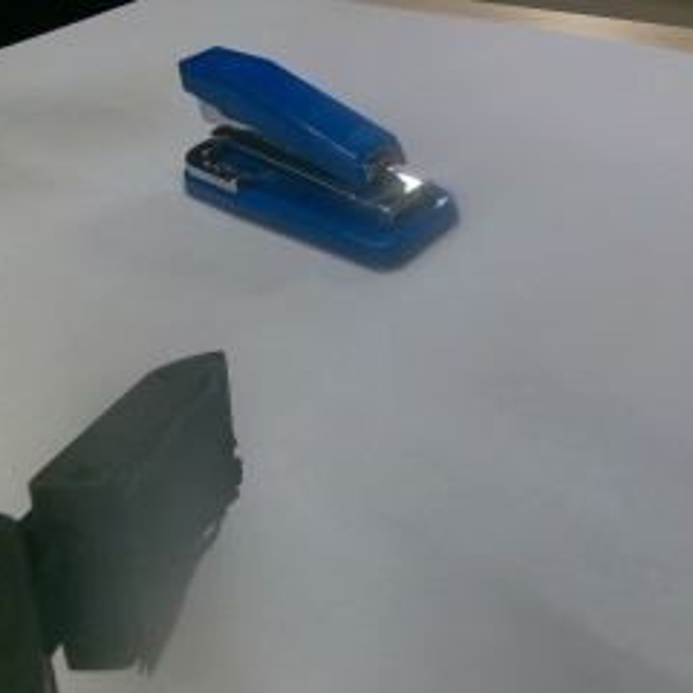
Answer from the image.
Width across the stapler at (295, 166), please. 55 mm.
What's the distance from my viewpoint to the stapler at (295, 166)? 256 mm.
